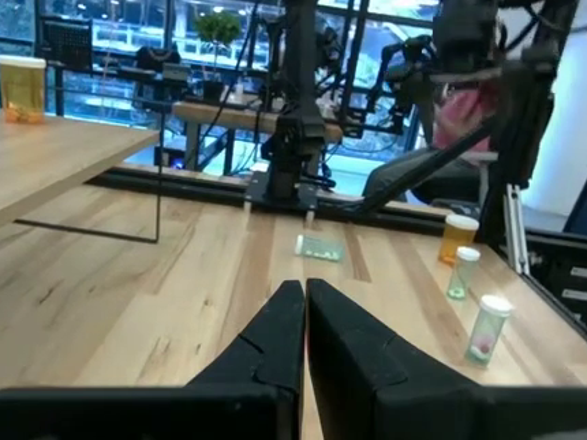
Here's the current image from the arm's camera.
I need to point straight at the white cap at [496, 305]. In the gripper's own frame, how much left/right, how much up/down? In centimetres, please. The gripper should go 20.4 cm right and 15.4 cm down.
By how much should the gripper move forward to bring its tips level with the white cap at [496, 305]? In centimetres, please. Roughly 25.9 cm ahead of the tips.
